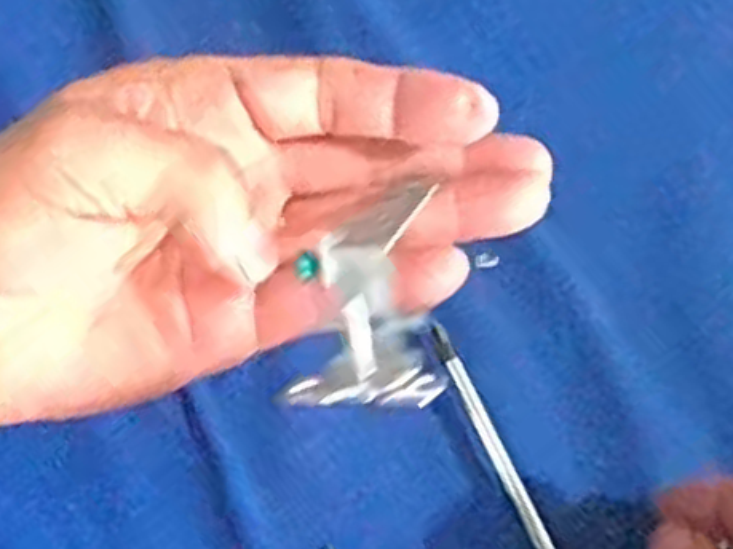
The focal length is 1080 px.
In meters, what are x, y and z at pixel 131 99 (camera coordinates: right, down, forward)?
(-0.059, -0.044, 0.269)

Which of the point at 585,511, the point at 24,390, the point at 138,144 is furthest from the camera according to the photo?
the point at 585,511

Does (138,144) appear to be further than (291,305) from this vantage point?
No

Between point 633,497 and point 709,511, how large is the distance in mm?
60

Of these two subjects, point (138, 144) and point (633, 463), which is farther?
point (633, 463)

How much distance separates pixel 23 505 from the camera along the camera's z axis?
362mm

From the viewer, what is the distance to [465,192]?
0.948ft

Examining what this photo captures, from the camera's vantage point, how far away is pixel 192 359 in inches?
11.15

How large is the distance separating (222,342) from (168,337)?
15mm

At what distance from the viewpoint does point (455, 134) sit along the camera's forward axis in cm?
28.0

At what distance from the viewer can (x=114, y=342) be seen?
27.5 cm

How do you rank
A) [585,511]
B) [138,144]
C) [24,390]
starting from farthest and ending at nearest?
[585,511] > [24,390] > [138,144]

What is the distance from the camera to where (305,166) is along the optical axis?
292mm

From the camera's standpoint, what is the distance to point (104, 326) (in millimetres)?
273

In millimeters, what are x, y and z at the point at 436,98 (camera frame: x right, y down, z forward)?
(18, -45, 279)

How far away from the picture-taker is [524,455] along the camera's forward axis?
0.361 meters

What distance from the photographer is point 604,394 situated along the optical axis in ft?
1.226

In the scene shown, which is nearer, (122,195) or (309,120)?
(122,195)

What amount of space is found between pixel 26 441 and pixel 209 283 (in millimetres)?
122

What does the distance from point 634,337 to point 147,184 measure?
0.666 feet

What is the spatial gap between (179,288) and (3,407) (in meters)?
0.055

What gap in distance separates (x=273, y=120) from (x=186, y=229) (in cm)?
4.9

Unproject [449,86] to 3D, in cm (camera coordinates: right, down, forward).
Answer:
(2.1, -4.7, 27.8)
